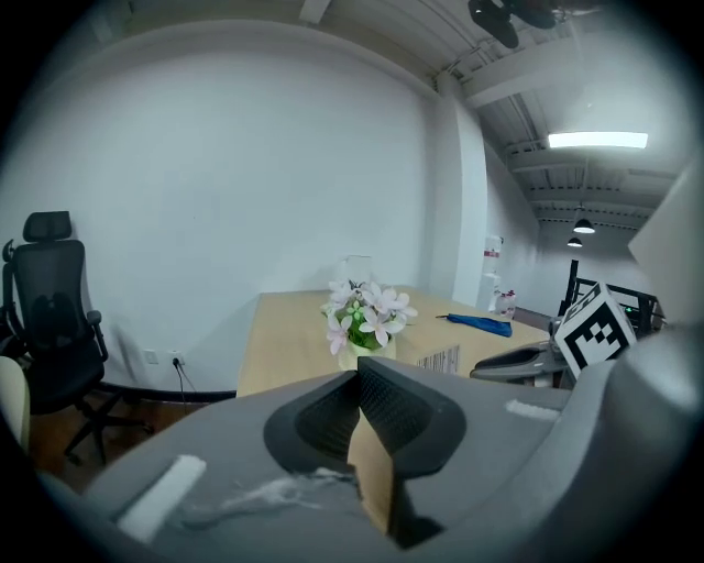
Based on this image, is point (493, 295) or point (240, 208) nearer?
point (240, 208)

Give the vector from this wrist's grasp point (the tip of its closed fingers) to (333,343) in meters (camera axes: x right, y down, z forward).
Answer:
(-0.043, 0.066, 0.175)

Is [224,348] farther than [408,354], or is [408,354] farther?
[224,348]

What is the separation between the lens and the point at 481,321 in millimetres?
551

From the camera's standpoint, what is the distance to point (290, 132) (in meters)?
0.681

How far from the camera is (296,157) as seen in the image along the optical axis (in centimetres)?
73.0

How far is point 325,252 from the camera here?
911 millimetres

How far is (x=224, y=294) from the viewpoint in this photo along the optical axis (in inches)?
27.96

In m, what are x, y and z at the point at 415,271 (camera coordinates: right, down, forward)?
(0.479, -0.049, 1.241)

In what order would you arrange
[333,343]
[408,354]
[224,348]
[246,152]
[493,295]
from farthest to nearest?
[493,295]
[224,348]
[246,152]
[408,354]
[333,343]

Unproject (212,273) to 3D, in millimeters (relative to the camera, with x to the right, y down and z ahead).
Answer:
(-685, -20, 666)

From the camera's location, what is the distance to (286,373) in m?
0.298

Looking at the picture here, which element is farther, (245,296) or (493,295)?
(493,295)

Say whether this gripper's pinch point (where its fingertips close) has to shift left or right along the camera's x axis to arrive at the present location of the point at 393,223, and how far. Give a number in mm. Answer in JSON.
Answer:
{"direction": "right", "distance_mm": 261}

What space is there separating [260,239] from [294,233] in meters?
0.173

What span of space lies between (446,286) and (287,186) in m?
1.272

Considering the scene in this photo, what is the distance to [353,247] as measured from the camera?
0.983 m

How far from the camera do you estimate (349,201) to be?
35.89 inches

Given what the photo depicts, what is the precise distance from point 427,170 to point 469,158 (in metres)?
0.396

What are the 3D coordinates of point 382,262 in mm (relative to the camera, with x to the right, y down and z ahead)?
(192, -102, 1094)

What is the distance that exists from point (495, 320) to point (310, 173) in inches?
44.07

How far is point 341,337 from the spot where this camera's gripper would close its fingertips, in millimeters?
187

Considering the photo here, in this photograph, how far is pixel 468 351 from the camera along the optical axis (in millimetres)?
385

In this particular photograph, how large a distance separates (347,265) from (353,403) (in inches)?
29.42

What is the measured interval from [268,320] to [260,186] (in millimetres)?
640

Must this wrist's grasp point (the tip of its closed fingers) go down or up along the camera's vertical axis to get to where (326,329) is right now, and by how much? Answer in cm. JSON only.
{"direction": "down", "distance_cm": 10.9}

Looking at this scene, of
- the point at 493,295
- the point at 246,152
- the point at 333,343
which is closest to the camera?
the point at 333,343
